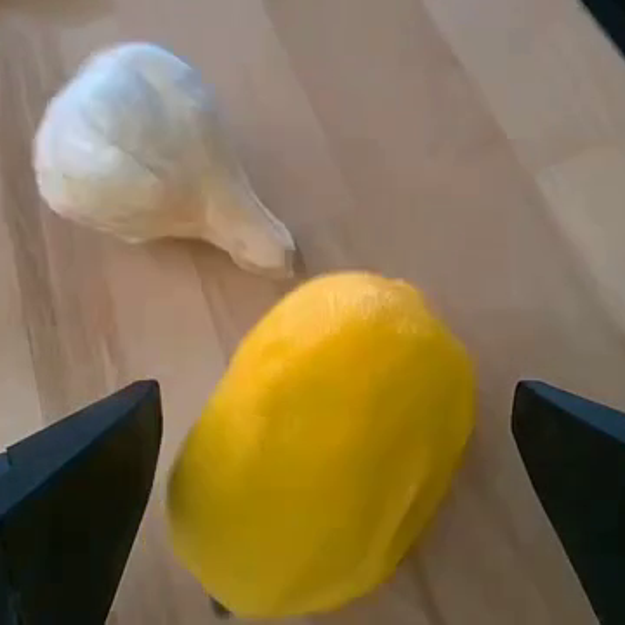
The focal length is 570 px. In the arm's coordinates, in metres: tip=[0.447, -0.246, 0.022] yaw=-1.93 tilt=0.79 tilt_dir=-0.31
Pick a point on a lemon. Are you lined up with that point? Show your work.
Lemon: at (316, 462)
Spot straight below the gripper: (341, 416)
Offset right in the image ~ -0.005 m
Offset up in the image ~ -0.013 m
Image right, in the arm's axes = (cos(yaw), sin(yaw)) = (cos(-1.93), sin(-1.93)) = (-0.352, -0.936)
Image up, in the arm's axes = (-sin(yaw), cos(yaw)) = (0.936, -0.352)
Move = offset right * image right + offset up * image up = -0.005 * (-0.352, -0.936) + (-0.013) * (0.936, -0.352) = (-0.010, 0.009) m
Goal = tip + move = (0.447, -0.246) + (-0.010, 0.009) = (0.437, -0.237) m
Distance to move = sqrt((-0.010)**2 + 0.009**2) = 0.013 m
Lined up (within 0.02 m)? 0.013 < 0.02, so yes
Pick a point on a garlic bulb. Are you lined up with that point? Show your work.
Garlic bulb: at (136, 164)
Spot straight below the gripper: (341, 416)
Offset right in the image ~ -0.042 m
Offset up in the image ~ 0.052 m
Image right, in the arm's axes = (cos(yaw), sin(yaw)) = (cos(-1.93), sin(-1.93)) = (-0.352, -0.936)
Image up, in the arm's axes = (-sin(yaw), cos(yaw)) = (0.936, -0.352)
Move = offset right * image right + offset up * image up = -0.042 * (-0.352, -0.936) + 0.052 * (0.936, -0.352) = (0.063, 0.021) m
Goal = tip + move = (0.447, -0.246) + (0.063, 0.021) = (0.510, -0.225) m
Distance to move = sqrt(0.063**2 + 0.021**2) = 0.066 m
Lined up (within 0.02 m)? 0.066 >= 0.02, so no
